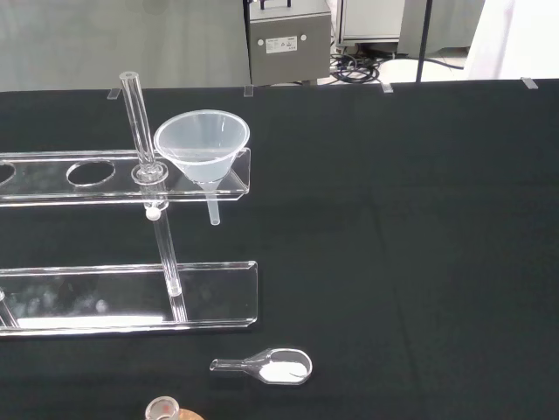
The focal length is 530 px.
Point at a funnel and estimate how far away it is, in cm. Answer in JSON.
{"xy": [203, 149], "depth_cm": 52.8}
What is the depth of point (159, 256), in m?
0.697
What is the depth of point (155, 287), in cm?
65.5
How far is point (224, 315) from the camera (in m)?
0.622
